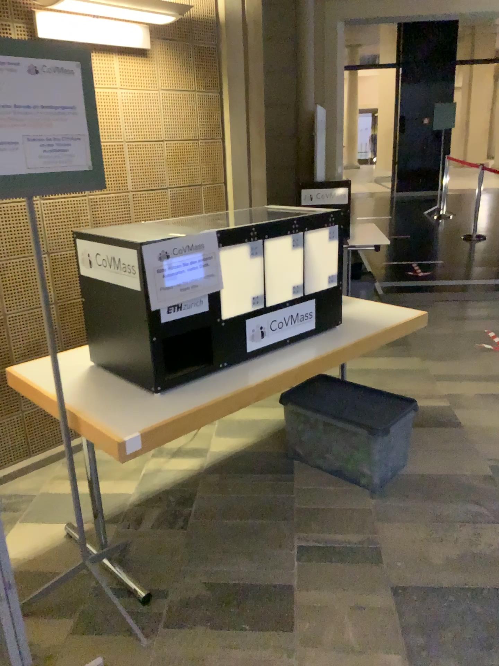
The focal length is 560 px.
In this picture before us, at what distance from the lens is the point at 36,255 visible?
2.23 metres

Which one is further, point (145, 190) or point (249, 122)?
point (249, 122)

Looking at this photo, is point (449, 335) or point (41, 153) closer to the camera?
point (41, 153)

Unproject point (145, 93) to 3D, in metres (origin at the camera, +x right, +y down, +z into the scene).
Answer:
(-0.54, -1.21, 2.90)

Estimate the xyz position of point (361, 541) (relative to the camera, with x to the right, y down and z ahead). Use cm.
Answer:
(45, 86, 222)

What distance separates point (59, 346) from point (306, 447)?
4.44ft

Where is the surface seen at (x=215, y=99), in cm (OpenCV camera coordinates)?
(-19, -135, 330)

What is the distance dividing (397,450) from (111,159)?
6.64 feet

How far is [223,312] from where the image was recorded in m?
2.02

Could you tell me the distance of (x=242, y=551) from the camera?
2.19m

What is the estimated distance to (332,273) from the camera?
240cm

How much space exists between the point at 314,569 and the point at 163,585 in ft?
1.84

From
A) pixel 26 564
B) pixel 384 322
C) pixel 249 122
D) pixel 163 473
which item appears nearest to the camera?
pixel 26 564

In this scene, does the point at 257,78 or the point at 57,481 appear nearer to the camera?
the point at 57,481

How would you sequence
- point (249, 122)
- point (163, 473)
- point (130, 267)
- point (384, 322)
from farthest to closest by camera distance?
point (249, 122), point (163, 473), point (384, 322), point (130, 267)

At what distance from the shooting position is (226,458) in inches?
113

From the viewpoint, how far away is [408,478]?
262 cm

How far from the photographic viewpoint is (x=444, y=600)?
191cm

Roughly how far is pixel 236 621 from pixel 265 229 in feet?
4.48

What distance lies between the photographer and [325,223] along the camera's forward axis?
7.45 ft

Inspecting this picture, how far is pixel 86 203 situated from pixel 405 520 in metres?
2.12

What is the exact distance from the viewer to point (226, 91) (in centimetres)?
331

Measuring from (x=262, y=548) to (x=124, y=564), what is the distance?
0.53 metres
